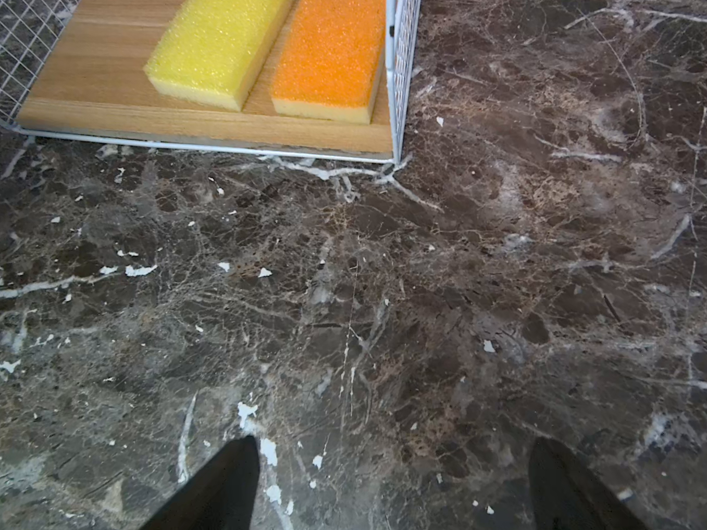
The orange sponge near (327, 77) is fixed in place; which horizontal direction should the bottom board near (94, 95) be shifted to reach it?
right
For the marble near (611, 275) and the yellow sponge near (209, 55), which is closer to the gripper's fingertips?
marble
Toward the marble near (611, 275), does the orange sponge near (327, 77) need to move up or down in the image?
down
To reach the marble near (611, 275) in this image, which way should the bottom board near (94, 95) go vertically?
down
